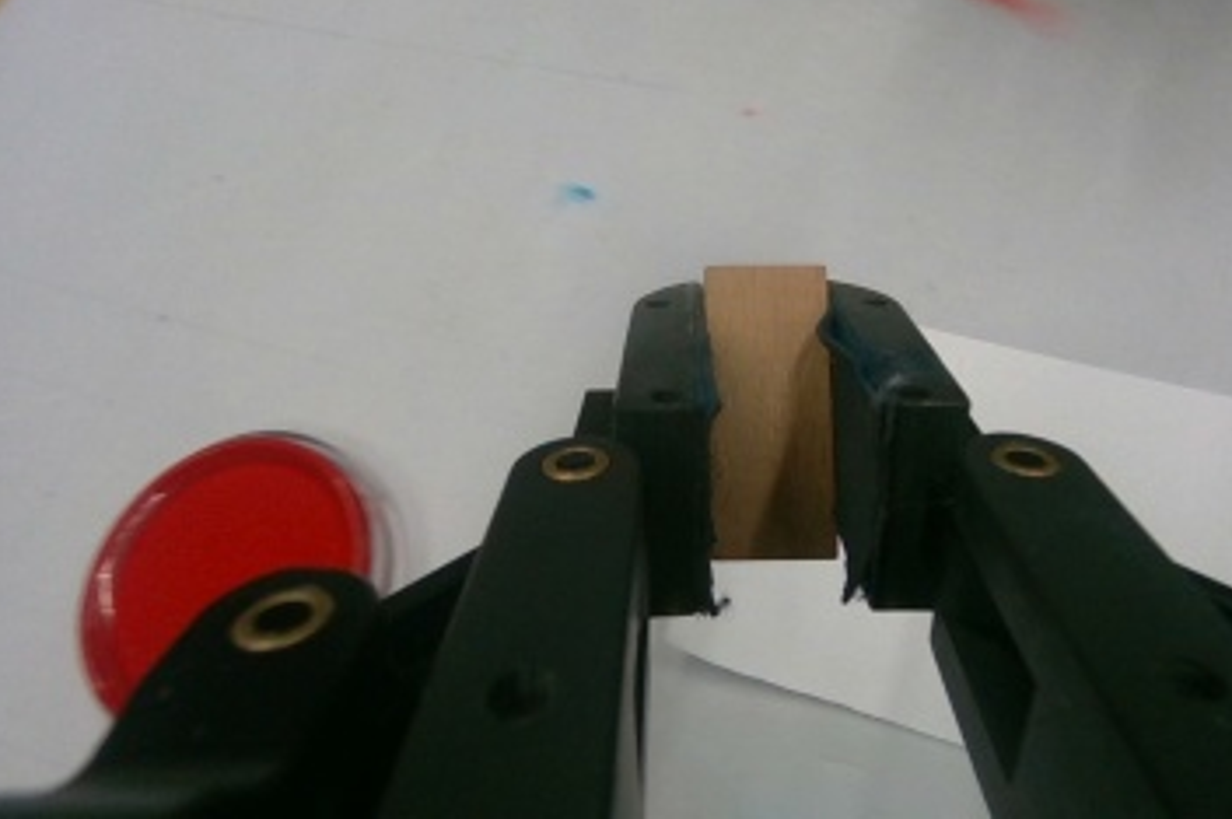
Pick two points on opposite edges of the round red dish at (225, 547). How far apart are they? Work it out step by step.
Physical size ≈ 7.4 cm
Opposite edges: (81, 625), (347, 477)
Apparent size = √((347 − 81)² + (625 − 477)²) = 304 px
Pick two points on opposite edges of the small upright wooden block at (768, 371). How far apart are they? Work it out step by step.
Physical size ≈ 3.9 cm
Opposite edges: (765, 269), (775, 559)
Apparent size = √((775 − 765)² + (559 − 269)²) = 290 px
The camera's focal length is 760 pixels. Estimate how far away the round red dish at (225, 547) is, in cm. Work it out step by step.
Distance from the camera = focal length × physical size / apparent size = 760 × 7.4 / 304 = 18.5 cm
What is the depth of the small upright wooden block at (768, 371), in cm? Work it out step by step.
Distance from the camera = focal length × physical size / apparent size = 760 × 3.9 / 290 = 10.2 cm
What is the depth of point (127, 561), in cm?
19.6
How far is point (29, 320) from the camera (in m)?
0.248
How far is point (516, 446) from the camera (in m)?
0.210
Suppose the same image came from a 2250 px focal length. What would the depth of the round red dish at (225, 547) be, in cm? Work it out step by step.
Distance from the camera = focal length × physical size / apparent size = 2250 × 7.4 / 304 = 54.8 cm
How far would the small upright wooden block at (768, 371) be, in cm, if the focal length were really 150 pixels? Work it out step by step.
Distance from the camera = focal length × physical size / apparent size = 150 × 3.9 / 290 = 2.0 cm
